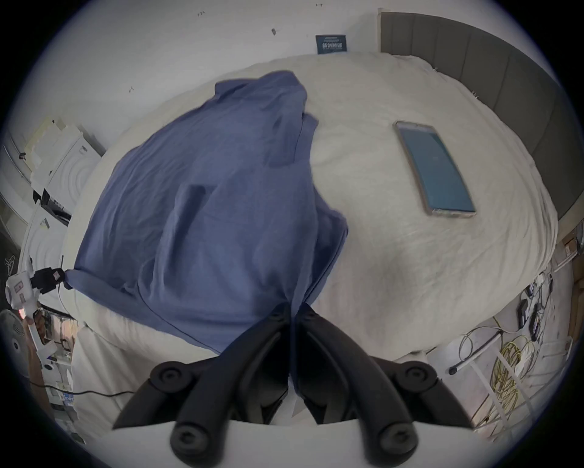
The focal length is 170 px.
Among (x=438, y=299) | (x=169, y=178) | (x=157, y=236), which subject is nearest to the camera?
(x=438, y=299)

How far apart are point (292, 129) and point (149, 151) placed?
38.4 centimetres

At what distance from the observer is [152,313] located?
0.542 feet

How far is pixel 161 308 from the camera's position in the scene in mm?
162

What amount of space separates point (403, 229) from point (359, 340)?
10.9cm

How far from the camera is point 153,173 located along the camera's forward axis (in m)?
0.255

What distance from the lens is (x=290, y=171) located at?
189 millimetres

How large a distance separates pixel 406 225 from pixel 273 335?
0.498ft

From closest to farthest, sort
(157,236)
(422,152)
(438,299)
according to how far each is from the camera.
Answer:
(438,299) < (422,152) < (157,236)

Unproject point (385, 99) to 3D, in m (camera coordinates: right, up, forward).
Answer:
(0.177, 0.254, 0.228)

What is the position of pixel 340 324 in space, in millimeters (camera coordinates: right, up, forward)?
(39, -74, 125)

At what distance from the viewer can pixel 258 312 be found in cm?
14.8

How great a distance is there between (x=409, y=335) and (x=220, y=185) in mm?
256

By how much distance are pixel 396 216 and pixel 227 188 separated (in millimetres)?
191

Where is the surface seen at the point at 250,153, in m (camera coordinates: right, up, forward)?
(-0.056, 0.108, 0.211)

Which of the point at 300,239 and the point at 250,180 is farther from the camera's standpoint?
the point at 250,180

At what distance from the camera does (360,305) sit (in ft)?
0.417

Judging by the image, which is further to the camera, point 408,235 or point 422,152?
point 422,152

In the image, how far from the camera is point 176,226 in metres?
0.186

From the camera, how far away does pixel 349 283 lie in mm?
136

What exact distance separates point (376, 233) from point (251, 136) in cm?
21.7

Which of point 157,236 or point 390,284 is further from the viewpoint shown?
point 157,236

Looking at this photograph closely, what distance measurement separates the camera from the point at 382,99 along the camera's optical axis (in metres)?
0.229
